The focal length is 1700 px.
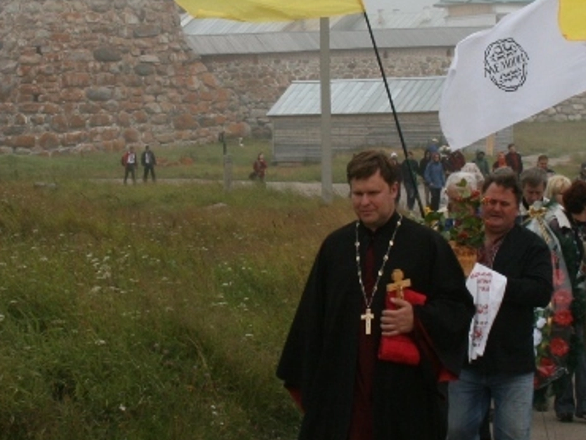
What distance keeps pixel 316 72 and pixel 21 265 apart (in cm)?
4029

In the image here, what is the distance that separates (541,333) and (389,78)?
1698 inches

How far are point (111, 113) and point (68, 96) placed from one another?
1152mm

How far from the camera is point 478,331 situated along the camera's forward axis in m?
6.76

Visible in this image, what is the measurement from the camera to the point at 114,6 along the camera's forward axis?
41466 millimetres

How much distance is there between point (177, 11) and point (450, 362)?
138 feet

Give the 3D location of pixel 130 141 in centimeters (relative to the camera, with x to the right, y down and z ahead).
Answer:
(-397, -193, 4141)

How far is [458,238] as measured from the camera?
7747 millimetres

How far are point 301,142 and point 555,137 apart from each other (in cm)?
1063

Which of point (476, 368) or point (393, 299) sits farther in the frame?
point (476, 368)

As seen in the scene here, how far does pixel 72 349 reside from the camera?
25.7 feet

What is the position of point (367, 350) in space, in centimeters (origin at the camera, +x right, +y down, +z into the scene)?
(25, 43, 571)

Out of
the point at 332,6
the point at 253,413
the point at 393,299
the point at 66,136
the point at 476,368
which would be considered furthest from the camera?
the point at 66,136

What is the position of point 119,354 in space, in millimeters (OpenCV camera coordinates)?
(-824, 634, 8078)

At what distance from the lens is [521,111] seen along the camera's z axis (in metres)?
10.0

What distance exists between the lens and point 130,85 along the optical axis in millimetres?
41820

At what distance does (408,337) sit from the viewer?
568 centimetres

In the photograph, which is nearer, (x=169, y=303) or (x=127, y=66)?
(x=169, y=303)

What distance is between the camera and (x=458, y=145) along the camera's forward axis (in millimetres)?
10151

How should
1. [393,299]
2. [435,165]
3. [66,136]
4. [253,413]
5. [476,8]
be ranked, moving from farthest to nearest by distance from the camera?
[476,8], [66,136], [435,165], [253,413], [393,299]

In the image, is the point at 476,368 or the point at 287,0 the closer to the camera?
the point at 476,368

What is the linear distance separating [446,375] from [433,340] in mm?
138

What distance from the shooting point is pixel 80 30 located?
41.2 metres
